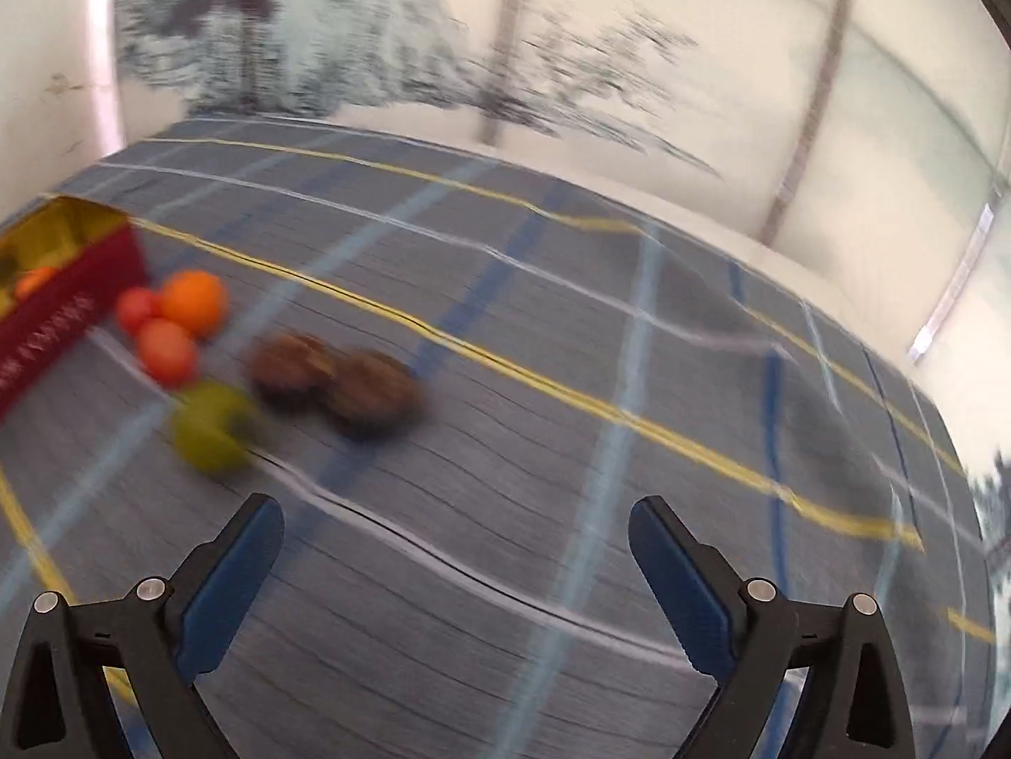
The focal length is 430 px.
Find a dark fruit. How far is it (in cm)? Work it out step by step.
Location: (373, 396)
Opposite edges: (333, 419), (408, 370)
Size in the image = sqrt((408 - 333)^2 + (419 - 370)^2) = 90 px
Actual size ≈ 3.9 cm
Distance = focal length * actual size / size in the image = 430 * 3.9 / 90 = 18.6 cm
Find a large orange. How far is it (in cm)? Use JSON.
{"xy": [194, 299], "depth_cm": 19.5}
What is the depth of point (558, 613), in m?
0.140
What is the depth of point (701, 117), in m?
0.484
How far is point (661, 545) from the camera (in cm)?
8.4
